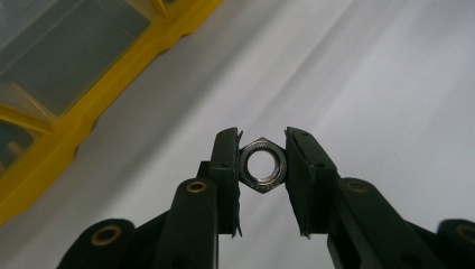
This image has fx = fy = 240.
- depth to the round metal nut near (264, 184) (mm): 97
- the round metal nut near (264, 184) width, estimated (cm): 1.9
